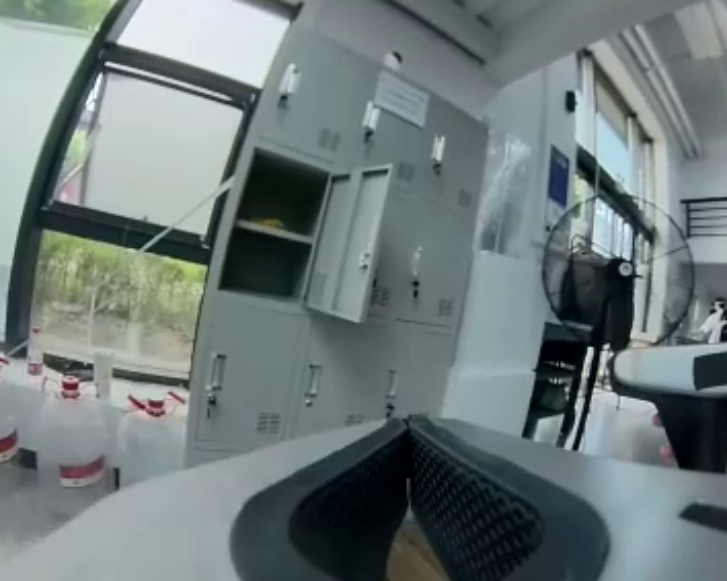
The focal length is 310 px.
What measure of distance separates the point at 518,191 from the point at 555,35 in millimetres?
996

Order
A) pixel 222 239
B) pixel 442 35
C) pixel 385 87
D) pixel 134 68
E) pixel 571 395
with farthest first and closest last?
pixel 571 395
pixel 442 35
pixel 134 68
pixel 385 87
pixel 222 239

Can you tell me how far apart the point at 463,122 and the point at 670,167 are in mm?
5778

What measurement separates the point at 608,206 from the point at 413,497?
14.504 feet

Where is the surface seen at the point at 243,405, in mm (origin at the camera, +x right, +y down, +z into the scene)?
(-356, 342, 879)

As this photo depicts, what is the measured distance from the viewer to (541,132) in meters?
1.983

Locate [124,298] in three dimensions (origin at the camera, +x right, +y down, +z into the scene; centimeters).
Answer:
(-117.8, 5.7, 135.0)

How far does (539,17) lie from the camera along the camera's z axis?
1.280 metres

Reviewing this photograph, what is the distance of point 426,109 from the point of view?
1043mm

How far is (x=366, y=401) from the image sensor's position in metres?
1.050

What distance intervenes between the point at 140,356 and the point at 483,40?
8.909ft

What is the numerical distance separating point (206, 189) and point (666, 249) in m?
6.178

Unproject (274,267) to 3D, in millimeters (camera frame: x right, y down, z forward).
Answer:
(-373, -91, 1276)

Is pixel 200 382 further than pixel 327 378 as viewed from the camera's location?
No

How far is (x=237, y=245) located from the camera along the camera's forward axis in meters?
1.202

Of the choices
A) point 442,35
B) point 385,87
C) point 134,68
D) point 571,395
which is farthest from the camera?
point 571,395

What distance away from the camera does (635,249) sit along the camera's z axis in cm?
357.8

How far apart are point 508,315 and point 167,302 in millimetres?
1608

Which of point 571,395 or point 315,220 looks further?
point 571,395

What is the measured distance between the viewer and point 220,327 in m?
0.837

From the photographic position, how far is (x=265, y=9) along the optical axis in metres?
1.388

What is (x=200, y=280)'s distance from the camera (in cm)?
149.0

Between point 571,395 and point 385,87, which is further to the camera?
point 571,395
